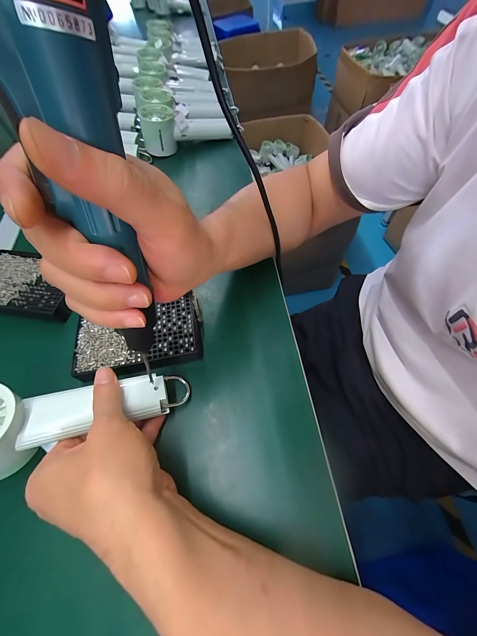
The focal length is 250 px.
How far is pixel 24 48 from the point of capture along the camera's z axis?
0.282ft

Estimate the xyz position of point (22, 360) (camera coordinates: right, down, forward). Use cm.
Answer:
(-27.2, 5.4, 31.5)

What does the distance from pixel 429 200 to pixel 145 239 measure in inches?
10.03

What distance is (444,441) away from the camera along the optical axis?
23.8 centimetres

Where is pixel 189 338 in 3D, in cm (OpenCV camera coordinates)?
(-5.6, 2.3, 28.4)

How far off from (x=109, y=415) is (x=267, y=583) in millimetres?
146

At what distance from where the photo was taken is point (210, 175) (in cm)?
46.0

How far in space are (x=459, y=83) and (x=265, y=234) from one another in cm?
17.7

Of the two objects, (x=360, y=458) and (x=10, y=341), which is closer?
(x=10, y=341)

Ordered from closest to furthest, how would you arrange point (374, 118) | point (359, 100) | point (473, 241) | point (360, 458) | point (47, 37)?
point (47, 37)
point (473, 241)
point (374, 118)
point (360, 458)
point (359, 100)

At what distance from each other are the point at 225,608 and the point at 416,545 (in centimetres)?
96.7

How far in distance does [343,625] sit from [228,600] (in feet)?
0.235

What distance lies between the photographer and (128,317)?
0.145 metres

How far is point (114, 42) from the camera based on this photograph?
75.7 cm

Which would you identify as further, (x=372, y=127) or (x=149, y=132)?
(x=149, y=132)

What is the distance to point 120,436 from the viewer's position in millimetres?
170

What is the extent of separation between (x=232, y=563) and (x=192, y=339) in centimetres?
18.7

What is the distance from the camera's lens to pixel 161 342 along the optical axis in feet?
0.927

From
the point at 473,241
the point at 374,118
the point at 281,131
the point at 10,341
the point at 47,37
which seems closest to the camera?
the point at 47,37

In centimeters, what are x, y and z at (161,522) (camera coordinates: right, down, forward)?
(-4.6, 12.2, 14.8)

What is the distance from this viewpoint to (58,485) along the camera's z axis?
157 millimetres

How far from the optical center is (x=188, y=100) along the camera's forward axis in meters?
0.522

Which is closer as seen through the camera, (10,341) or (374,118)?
(374,118)
